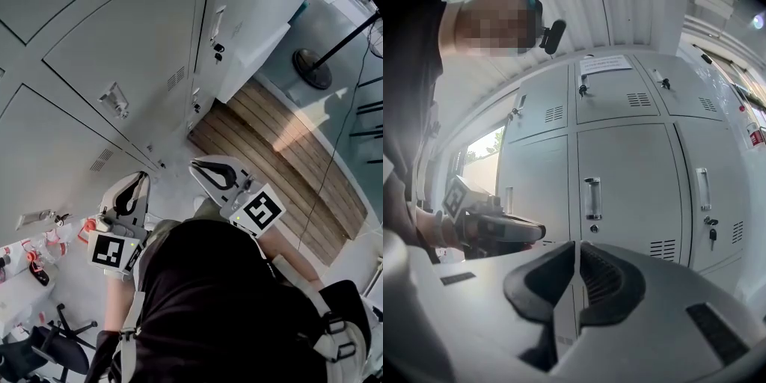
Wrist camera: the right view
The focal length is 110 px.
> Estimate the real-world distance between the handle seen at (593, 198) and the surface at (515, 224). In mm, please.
Just about 193 mm.
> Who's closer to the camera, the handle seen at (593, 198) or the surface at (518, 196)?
It's the handle seen at (593, 198).
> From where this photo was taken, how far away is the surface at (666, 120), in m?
Somewhere near 0.237 m.
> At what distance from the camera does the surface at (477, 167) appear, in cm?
Somewhere near 177.6 cm.
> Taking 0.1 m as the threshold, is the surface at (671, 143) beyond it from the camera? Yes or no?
Yes.
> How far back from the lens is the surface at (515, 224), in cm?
The depth is 15.1 cm.
